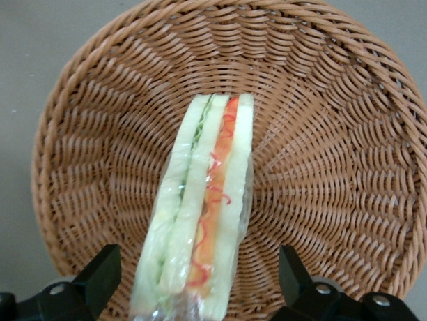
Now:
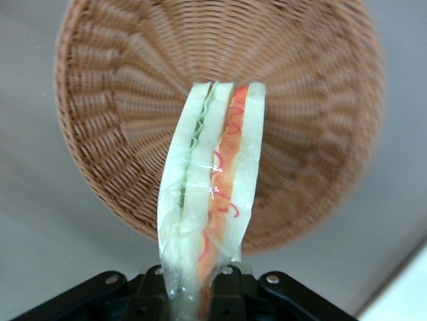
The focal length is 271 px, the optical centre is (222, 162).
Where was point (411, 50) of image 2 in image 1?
out of view
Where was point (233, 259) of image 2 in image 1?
moved
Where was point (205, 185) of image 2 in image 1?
moved
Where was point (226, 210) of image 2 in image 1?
moved
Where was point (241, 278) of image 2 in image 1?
on the gripper
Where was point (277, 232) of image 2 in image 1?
out of view
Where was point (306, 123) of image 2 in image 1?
[329, 232]
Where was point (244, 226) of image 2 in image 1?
moved
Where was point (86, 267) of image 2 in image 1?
out of view
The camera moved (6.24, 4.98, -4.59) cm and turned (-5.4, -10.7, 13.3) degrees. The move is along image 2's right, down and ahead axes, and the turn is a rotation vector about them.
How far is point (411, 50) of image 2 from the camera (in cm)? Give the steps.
Match in image 1: out of view, so can't triangulate
Estimated depth ~ 23.7 cm
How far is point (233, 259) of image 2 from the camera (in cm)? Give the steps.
Match in image 1: it moved, so can't triangulate
Estimated depth ~ 12.3 cm
